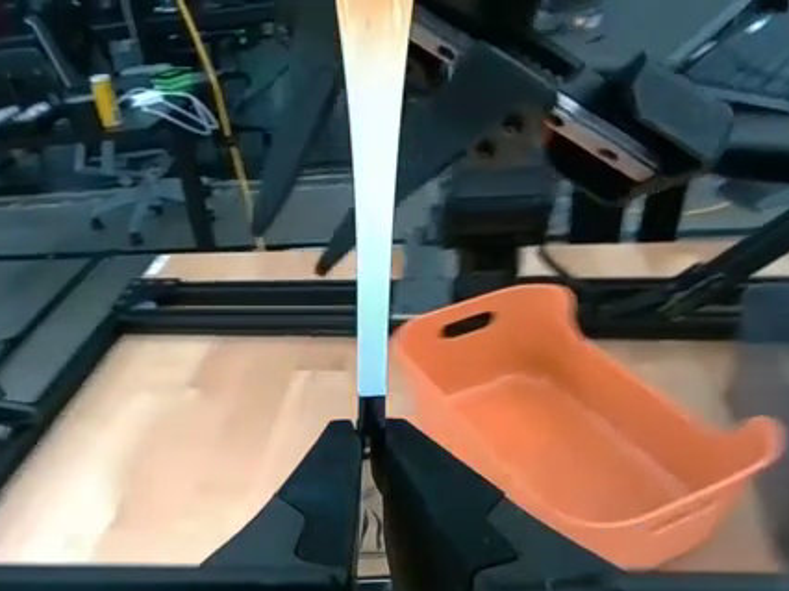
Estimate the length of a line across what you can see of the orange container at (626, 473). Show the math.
Physical span: about 21.3 cm
Edge pixels: (418, 319), (725, 513)
Span in the image = sqrt((725 - 418)^2 + (513 - 319)^2) = 363 px
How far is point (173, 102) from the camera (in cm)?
187.6
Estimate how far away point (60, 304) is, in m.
2.48
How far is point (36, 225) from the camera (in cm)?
323.6
